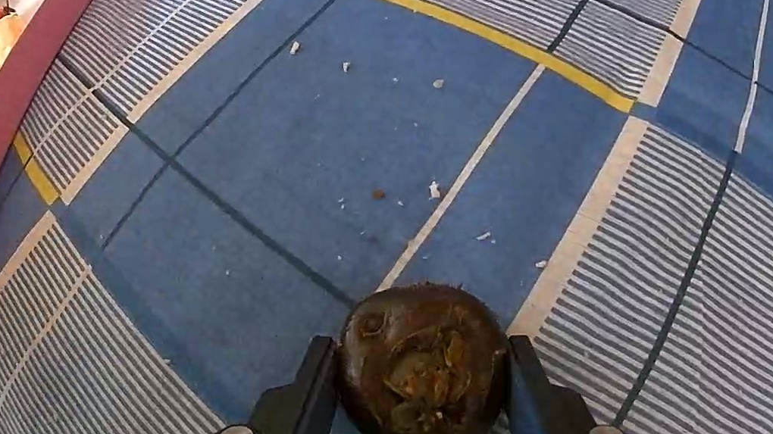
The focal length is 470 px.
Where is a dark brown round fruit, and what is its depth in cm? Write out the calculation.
Pixel: (422, 353)
Endpoints: (337, 374), (505, 374)
Size in the image = 505 - 337 = 168 px
Real size ~ 3.9 cm
Distance = focal length * real size / size in the image = 470 * 3.9 / 168 = 10.9 cm
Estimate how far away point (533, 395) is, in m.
0.090
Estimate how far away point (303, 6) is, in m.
0.182
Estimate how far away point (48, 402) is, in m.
0.117
